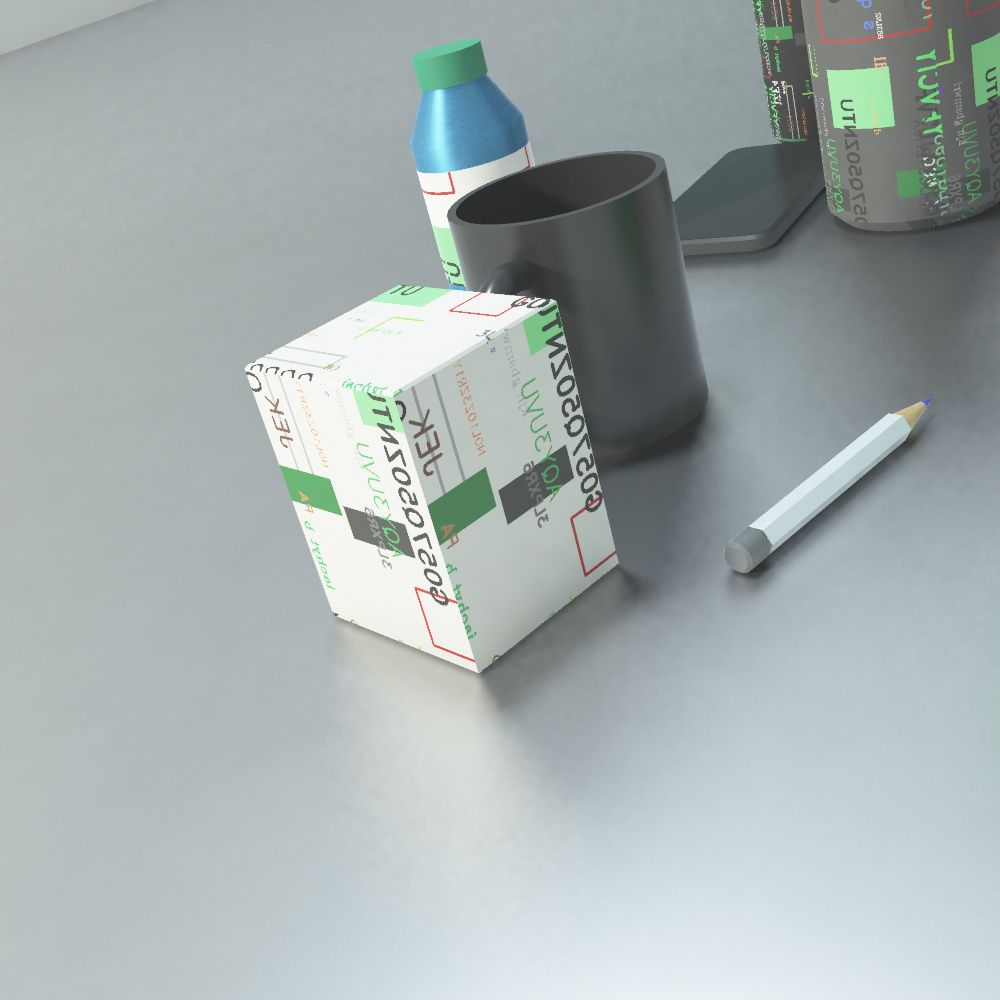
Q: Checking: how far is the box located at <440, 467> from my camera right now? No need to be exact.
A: About 32 cm
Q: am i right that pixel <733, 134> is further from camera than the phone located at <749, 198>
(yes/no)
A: Yes
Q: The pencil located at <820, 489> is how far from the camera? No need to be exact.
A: About 36 cm
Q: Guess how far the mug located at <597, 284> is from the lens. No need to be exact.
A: About 41 cm
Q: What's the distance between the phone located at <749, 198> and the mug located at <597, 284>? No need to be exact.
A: About 24 cm
